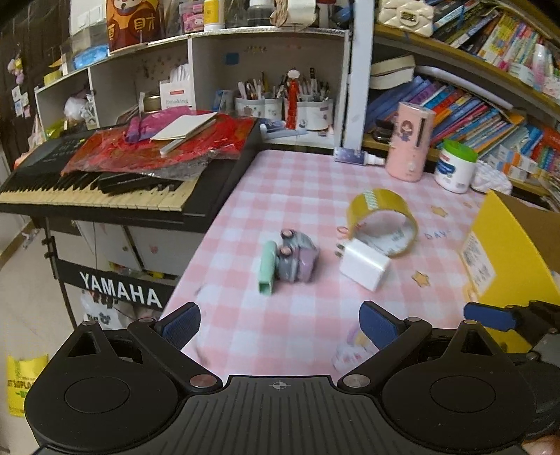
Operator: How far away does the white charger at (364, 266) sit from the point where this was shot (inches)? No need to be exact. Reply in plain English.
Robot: The distance between the lens and the white charger at (364, 266) is 11 inches.
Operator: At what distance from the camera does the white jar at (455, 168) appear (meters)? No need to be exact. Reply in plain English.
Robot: The z-distance from the camera to the white jar at (455, 168) is 0.46 meters.
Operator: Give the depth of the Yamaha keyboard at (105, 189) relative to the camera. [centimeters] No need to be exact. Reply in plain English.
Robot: In this image, the depth of the Yamaha keyboard at (105, 189) is roughly 40 centimeters.
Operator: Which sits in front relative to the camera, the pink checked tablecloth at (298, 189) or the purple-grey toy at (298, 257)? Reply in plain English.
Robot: In this photo, of the pink checked tablecloth at (298, 189) and the purple-grey toy at (298, 257), the one closer to the camera is the purple-grey toy.
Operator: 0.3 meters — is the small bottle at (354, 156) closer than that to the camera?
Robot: no
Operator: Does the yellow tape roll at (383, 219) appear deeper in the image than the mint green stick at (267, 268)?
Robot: yes
